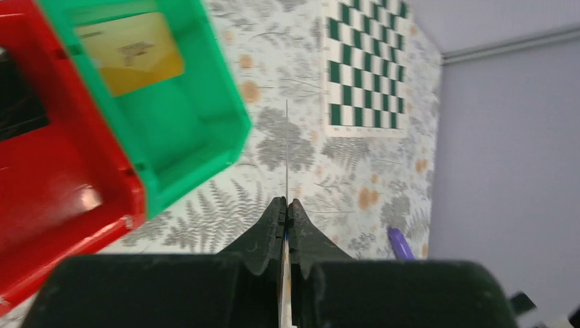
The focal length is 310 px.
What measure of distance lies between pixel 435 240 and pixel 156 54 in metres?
0.86

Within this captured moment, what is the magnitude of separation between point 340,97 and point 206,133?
28.4 centimetres

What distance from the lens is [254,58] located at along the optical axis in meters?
0.41

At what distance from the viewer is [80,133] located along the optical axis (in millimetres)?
233

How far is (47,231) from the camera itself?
0.25m

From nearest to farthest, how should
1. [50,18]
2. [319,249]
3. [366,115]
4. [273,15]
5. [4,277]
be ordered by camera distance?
[319,249] < [50,18] < [4,277] < [273,15] < [366,115]

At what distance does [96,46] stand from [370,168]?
1.668 ft

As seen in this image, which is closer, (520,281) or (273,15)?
(273,15)

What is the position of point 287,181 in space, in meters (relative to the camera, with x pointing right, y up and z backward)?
(-0.003, -0.026, -0.459)

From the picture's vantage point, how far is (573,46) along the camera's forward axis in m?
0.73

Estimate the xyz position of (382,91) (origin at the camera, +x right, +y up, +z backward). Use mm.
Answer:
(198, 156, -659)

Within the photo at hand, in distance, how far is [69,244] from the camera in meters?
0.24

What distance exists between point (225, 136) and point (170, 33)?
0.11 m

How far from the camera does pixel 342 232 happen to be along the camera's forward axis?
22.15 inches

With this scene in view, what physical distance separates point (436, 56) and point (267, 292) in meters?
1.01

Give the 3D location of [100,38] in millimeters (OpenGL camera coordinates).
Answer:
(-157, 104, -253)

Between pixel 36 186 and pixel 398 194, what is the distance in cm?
66.6

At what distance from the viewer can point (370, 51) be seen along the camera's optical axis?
624mm

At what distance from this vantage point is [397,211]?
725mm

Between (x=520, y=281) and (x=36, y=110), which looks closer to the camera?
(x=36, y=110)

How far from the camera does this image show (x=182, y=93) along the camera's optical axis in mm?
334

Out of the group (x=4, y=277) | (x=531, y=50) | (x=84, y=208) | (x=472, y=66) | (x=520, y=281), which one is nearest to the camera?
(x=4, y=277)
